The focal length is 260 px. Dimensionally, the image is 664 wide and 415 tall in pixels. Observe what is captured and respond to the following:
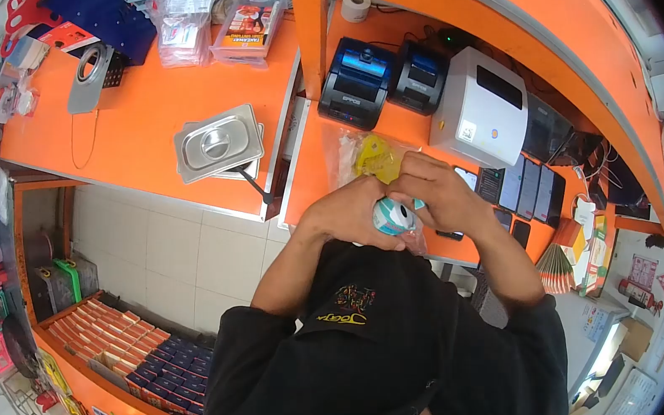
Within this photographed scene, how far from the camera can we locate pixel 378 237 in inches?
12.24

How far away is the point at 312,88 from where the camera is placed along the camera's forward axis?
0.544m

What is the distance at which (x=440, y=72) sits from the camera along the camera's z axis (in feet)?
1.590

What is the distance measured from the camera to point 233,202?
2.818 ft

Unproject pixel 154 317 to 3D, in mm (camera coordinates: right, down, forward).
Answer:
(-1180, 741, 1312)

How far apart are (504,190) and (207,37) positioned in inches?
33.42

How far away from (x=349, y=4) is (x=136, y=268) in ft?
5.916

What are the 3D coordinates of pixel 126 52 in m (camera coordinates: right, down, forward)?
(-0.572, -0.459, 0.454)

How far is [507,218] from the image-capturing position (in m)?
0.583

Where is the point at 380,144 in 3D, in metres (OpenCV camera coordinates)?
(0.096, -0.123, 0.492)

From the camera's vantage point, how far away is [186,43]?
438 mm

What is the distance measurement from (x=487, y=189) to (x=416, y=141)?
232 mm

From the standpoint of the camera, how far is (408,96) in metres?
0.520

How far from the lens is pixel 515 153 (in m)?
0.429

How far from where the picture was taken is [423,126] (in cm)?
56.2
